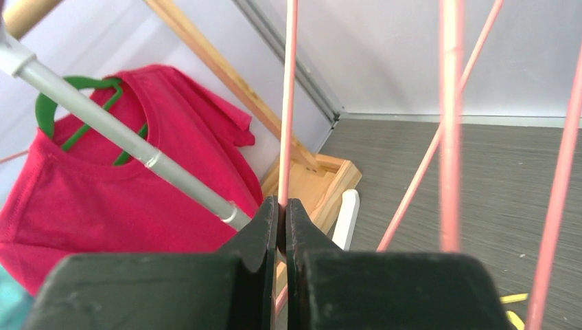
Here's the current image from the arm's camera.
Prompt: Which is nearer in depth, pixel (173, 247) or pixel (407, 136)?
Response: pixel (173, 247)

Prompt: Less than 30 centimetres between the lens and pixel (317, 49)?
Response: no

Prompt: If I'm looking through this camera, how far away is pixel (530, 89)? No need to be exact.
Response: 45 centimetres

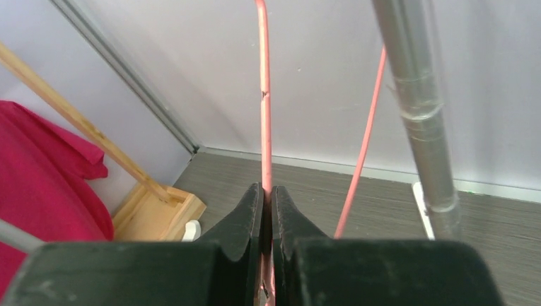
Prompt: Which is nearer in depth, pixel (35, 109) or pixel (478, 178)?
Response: pixel (478, 178)

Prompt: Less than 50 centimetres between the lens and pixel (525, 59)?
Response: yes

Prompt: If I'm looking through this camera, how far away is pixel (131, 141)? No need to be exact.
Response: 81 centimetres

